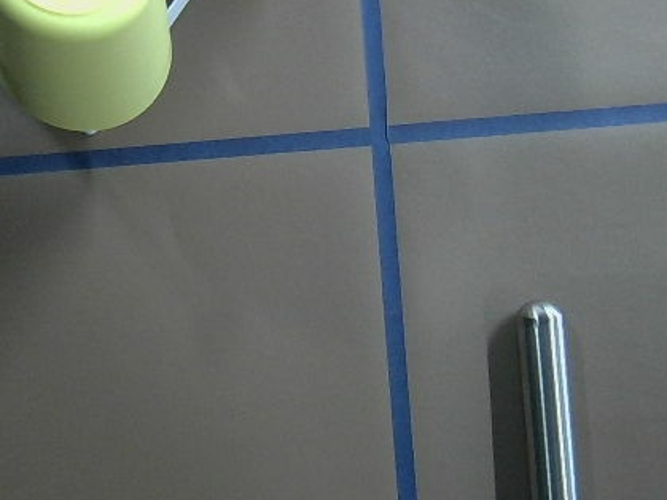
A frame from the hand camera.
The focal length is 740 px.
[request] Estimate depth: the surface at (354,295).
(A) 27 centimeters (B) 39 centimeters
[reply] B
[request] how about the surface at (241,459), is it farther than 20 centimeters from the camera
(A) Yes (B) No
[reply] A
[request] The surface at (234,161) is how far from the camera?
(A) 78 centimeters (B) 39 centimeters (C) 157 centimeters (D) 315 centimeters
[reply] B
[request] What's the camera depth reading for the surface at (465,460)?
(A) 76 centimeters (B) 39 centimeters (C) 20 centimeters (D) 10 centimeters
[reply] B
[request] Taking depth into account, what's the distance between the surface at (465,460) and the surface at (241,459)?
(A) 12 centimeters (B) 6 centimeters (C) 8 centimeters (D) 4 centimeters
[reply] A
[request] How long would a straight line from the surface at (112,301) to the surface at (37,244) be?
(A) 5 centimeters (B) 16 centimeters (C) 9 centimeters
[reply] A
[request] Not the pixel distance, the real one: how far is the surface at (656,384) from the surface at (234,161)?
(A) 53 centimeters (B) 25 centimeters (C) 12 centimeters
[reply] B
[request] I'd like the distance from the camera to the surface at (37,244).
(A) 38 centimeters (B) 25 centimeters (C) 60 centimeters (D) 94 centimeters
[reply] A
